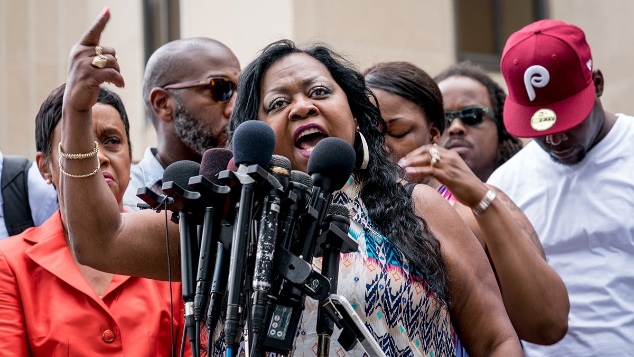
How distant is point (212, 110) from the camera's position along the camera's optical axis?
5324mm

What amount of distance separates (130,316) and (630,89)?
8.66 metres

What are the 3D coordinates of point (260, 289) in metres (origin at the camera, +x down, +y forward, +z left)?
(0.29, 2.18, 0.15)

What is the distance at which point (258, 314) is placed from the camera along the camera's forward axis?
2.16 metres

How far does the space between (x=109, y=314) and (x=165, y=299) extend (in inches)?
10.6

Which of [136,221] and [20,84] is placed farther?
[20,84]

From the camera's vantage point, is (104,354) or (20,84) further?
(20,84)

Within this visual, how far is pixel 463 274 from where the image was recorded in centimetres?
319

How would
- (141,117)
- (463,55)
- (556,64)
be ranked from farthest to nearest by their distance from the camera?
(141,117), (463,55), (556,64)

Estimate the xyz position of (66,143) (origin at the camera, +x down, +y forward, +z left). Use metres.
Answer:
(-0.12, 2.76, 0.83)

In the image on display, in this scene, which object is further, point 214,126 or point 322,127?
point 214,126

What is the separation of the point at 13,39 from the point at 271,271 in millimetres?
12847

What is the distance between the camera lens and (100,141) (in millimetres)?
4195

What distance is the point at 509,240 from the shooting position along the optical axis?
3.86 metres

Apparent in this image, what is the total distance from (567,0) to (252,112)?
885 centimetres

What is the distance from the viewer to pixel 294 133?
3117mm

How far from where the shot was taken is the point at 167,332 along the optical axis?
3498 millimetres

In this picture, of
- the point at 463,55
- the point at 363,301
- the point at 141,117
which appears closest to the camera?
the point at 363,301

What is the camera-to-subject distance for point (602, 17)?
10750 mm

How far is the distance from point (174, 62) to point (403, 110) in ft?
5.97

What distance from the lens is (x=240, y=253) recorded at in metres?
2.18

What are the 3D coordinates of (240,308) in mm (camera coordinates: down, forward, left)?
(339, 2191, 200)

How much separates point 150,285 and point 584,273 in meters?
2.41
